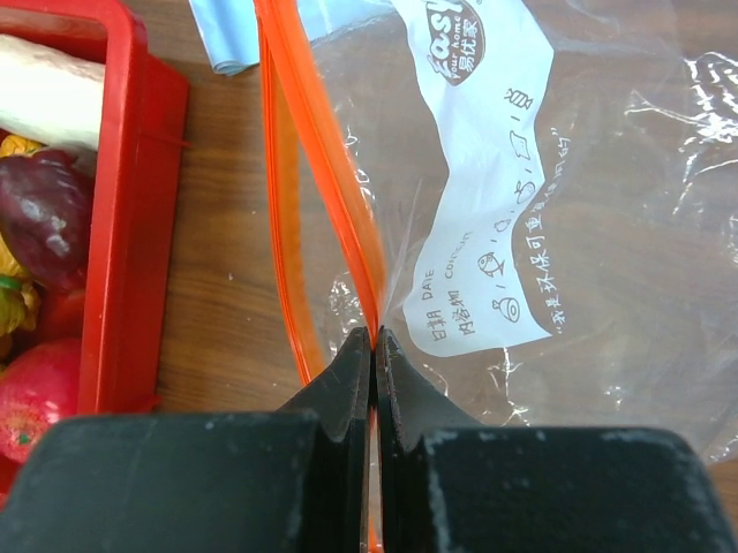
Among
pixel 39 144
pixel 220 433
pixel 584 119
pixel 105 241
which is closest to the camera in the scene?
pixel 220 433

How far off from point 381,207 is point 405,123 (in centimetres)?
5.1

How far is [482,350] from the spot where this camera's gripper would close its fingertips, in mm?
142

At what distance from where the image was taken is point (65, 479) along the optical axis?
0.030m

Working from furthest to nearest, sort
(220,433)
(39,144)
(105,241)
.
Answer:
(39,144) → (105,241) → (220,433)

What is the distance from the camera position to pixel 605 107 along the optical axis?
0.251 meters

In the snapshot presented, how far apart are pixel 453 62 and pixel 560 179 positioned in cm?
9.1

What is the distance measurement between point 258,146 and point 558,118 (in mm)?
182

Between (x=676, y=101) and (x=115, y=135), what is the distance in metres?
0.295

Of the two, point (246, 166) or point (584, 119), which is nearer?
point (584, 119)

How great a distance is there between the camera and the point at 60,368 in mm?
267

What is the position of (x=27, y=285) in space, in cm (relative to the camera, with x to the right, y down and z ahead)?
(-24.0, 0.1, 30.7)

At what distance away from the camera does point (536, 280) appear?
266 mm

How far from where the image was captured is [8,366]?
0.282m

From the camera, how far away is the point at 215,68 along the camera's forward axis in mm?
274

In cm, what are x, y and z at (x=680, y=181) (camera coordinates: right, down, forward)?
(16.8, -5.7, 25.0)

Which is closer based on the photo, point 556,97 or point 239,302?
point 556,97

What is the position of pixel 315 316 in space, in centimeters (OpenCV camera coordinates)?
(-4.1, 2.1, 29.7)

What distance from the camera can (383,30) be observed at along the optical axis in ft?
0.869

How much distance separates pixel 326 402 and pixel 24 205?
23.9cm

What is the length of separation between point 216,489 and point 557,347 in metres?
0.266

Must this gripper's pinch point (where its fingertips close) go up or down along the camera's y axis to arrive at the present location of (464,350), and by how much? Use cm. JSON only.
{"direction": "down", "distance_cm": 2.3}

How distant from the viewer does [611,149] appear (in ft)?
0.831

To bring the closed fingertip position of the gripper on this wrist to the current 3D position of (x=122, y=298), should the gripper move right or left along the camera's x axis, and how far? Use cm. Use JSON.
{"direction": "left", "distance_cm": 14.2}

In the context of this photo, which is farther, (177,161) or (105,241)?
(177,161)

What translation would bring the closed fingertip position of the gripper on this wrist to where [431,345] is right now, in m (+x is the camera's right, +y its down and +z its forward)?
(0.034, 0.019, 0.127)

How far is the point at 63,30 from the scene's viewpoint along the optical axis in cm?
23.9
